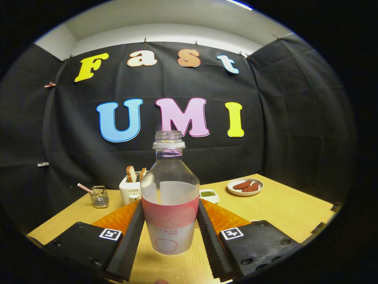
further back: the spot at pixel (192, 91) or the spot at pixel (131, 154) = The spot at pixel (192, 91)
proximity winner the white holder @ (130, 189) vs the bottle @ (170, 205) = The bottle
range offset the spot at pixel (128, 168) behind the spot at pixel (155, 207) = 15.0in
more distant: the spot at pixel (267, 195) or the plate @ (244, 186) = The plate @ (244, 186)
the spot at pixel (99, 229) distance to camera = 2.1in
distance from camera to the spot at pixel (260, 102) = 44.3in
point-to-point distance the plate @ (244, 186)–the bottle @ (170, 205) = 26.4in
